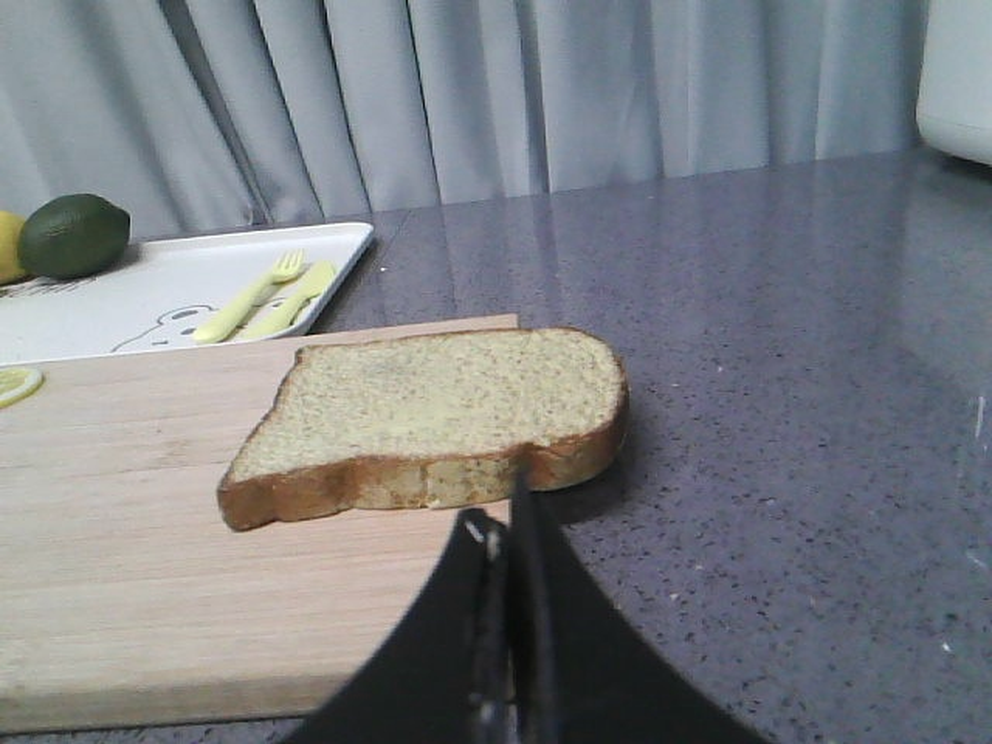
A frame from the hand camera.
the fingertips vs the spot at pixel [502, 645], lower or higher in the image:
Higher.
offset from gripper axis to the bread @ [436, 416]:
Left 2.4 cm, then down 4.7 cm.
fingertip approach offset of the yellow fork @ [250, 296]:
39.7 cm.
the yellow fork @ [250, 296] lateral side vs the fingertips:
Left.
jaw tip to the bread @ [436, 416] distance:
16.2 cm.
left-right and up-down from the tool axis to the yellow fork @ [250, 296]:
Left 16.8 cm, then down 7.4 cm.
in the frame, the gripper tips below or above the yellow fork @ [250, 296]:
Below.
